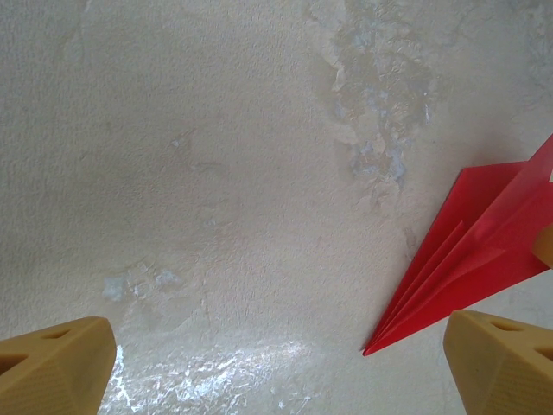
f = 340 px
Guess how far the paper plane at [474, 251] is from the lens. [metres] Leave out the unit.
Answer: 0.218
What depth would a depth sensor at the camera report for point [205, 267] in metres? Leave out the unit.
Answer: 0.145
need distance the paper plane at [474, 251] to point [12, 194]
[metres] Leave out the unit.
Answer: 0.246
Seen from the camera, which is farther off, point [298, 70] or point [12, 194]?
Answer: point [298, 70]
